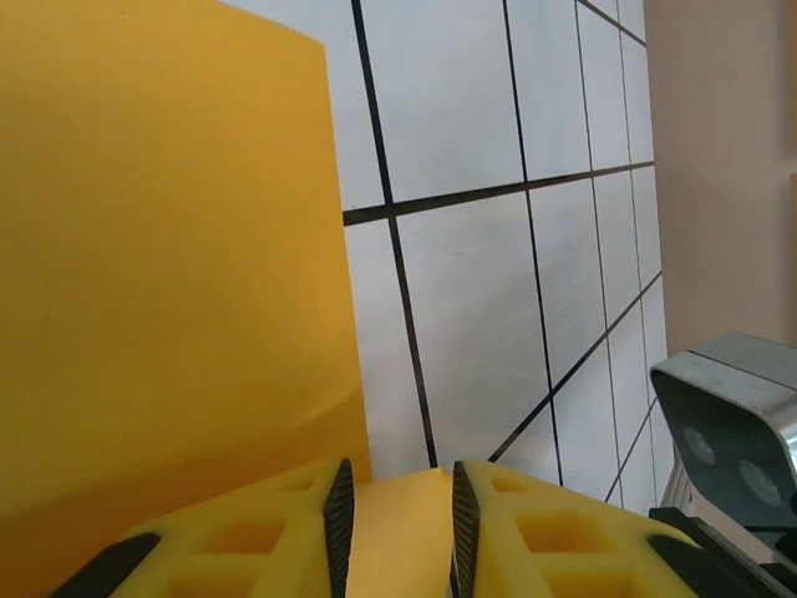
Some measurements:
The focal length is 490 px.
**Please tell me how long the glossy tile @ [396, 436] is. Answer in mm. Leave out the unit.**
74

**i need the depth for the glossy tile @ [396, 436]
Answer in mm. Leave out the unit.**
145

